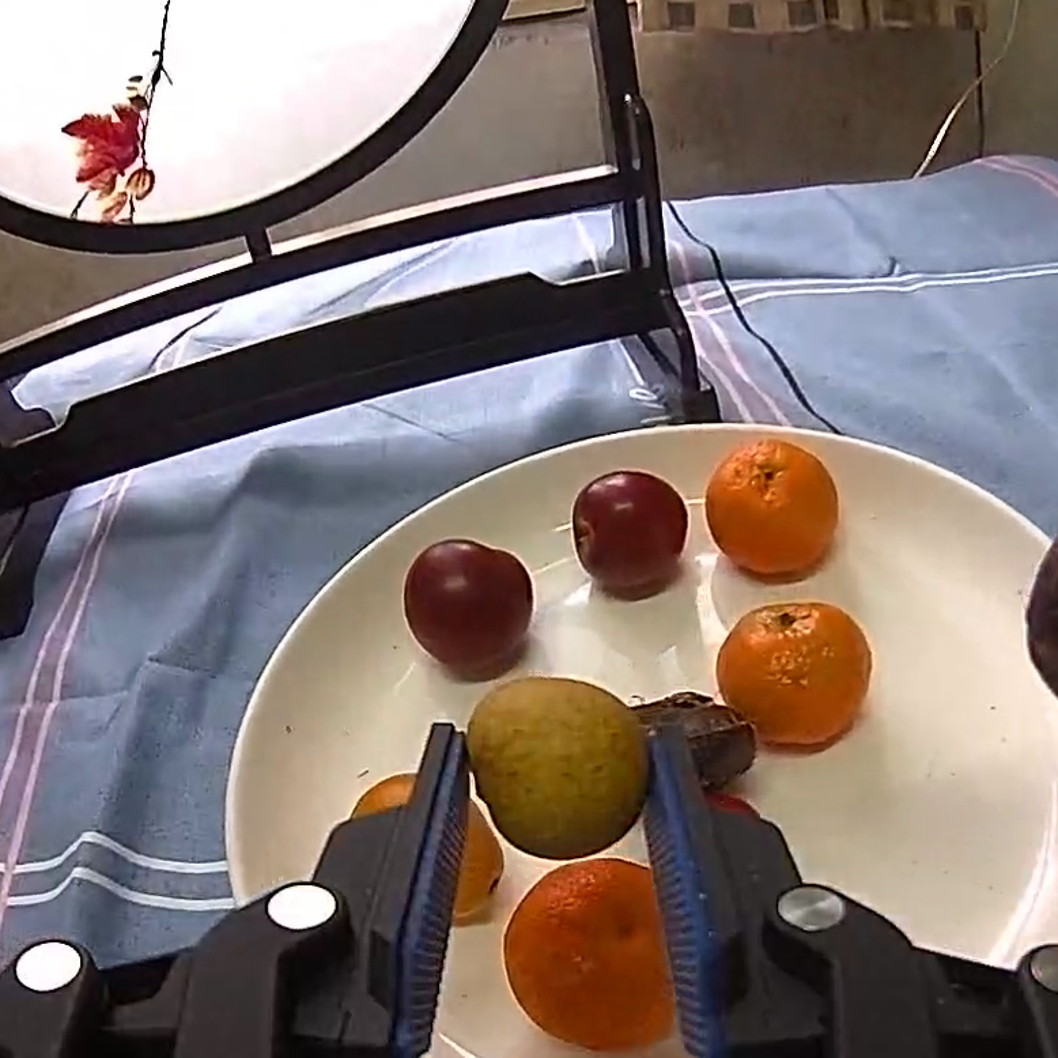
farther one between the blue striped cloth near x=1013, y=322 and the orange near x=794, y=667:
blue striped cloth
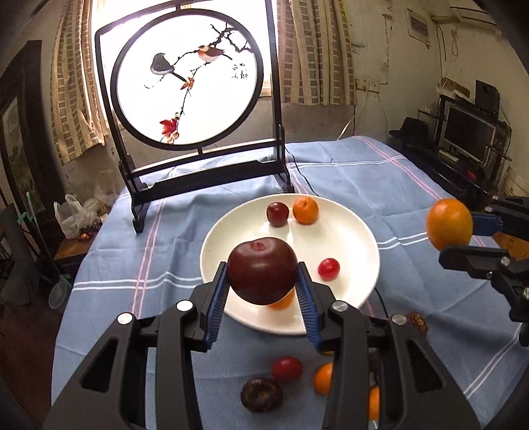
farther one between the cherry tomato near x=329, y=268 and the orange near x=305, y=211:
orange
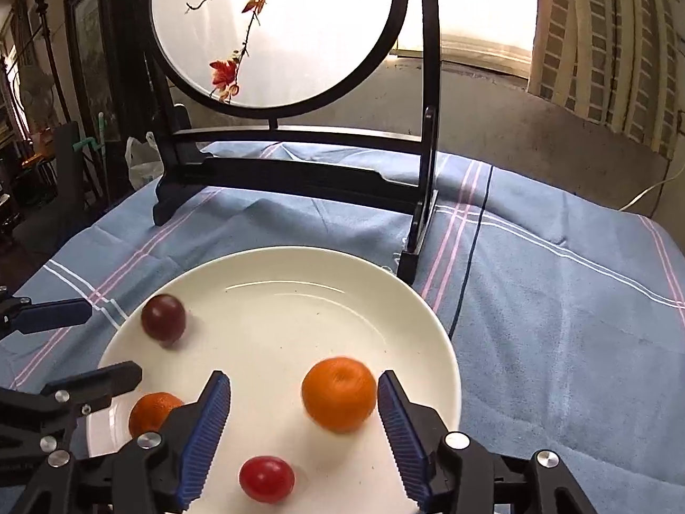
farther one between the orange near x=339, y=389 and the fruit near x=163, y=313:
fruit
